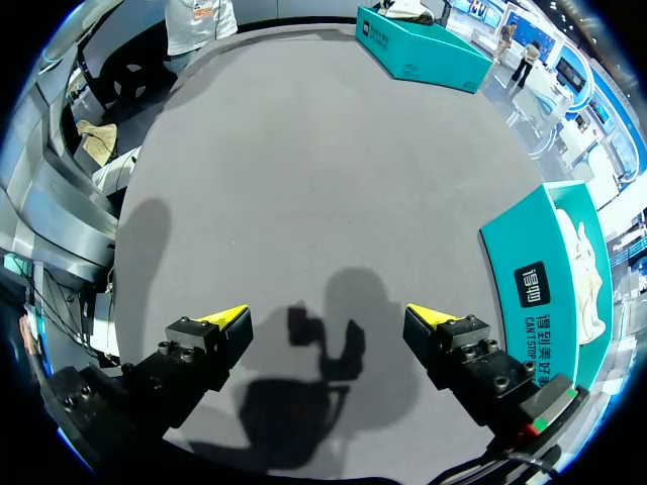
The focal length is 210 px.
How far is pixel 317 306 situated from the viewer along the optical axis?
23.3cm

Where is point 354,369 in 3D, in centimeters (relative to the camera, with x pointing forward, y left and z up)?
(20.7, -3.0, -15.5)

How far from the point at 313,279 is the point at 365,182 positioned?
151 millimetres

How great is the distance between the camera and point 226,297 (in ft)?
0.754

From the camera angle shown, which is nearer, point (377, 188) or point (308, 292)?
point (308, 292)

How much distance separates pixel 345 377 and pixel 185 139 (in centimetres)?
47.0

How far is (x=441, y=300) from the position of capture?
0.237m

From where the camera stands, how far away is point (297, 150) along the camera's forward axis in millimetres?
310

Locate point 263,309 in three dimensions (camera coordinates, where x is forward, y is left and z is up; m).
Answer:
(0.228, 0.075, -0.088)

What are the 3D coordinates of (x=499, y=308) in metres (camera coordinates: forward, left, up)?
(0.231, -0.260, -0.114)

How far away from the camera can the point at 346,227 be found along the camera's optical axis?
267 millimetres

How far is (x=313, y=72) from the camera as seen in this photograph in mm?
408

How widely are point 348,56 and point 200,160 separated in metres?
0.497

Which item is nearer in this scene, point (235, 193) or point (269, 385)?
point (269, 385)

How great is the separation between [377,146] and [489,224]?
0.218m

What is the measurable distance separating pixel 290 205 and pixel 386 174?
0.482ft

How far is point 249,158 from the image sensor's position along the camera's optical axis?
0.994ft

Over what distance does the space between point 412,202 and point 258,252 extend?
218 mm

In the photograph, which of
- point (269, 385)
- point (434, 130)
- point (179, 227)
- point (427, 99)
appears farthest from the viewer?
point (427, 99)

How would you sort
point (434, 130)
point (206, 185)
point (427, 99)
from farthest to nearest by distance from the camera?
point (427, 99)
point (434, 130)
point (206, 185)

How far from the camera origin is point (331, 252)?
256mm

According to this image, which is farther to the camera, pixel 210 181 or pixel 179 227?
pixel 210 181

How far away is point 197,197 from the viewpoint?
276 mm
